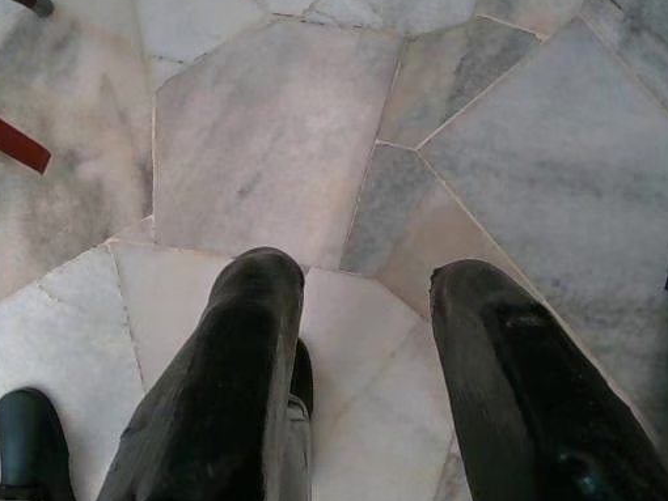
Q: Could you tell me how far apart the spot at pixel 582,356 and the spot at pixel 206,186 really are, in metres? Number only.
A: 0.631
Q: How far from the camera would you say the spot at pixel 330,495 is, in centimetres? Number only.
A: 63.9
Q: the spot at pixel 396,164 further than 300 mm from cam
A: yes
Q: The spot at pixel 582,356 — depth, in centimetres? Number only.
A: 6.7
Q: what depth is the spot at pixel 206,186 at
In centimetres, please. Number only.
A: 66.1
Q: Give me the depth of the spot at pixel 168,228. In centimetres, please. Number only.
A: 65.5
